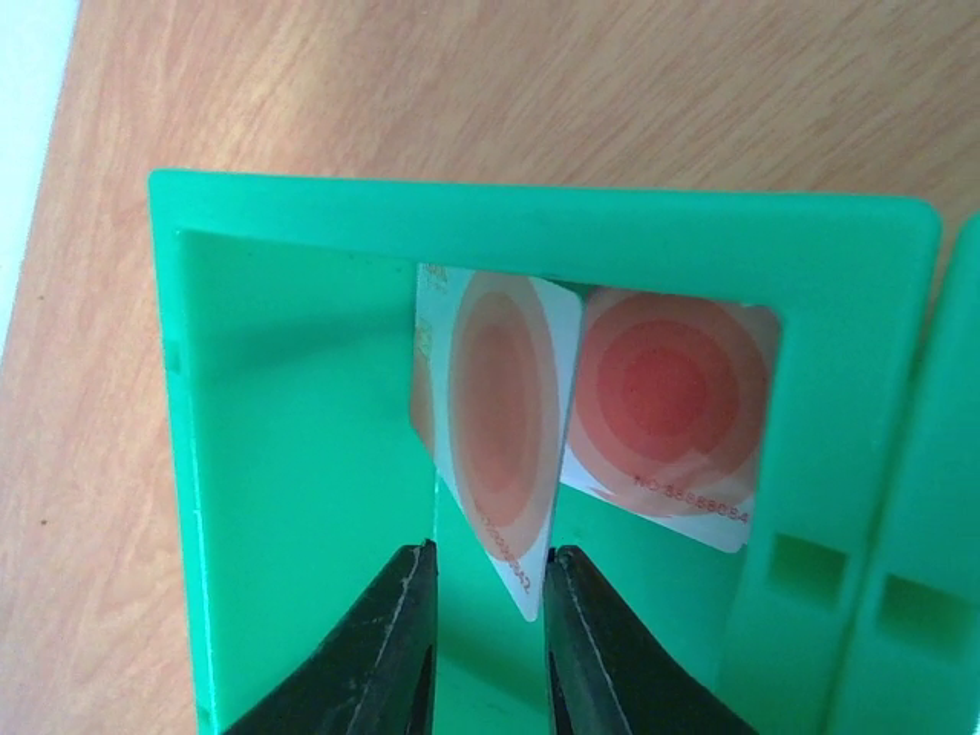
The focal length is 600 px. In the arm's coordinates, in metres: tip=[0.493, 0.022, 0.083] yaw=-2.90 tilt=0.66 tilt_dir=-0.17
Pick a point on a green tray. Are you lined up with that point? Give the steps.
Green tray: pixel (287, 274)
Going straight down, the gripper lands at: (523, 551)
Error right in the picture ~ -0.059 m
Error up in the picture ~ 0.045 m
Picture right, in the arm's axes = (cos(yaw), sin(yaw)) = (cos(-2.90), sin(-2.90)) = (-0.971, -0.239)
Picture up, in the arm's axes = (-sin(yaw), cos(yaw)) = (0.239, -0.971)
Move = error right * picture right + error up * picture up = -0.059 * (-0.971, -0.239) + 0.045 * (0.239, -0.971) = (0.068, -0.030) m
New position = tip + move = (0.493, 0.022) + (0.068, -0.030) = (0.561, -0.008) m
Distance to move = sqrt(0.068**2 + (-0.030)**2) = 0.074 m
Lined up (within 0.02 m)? 0.074 >= 0.02, so no
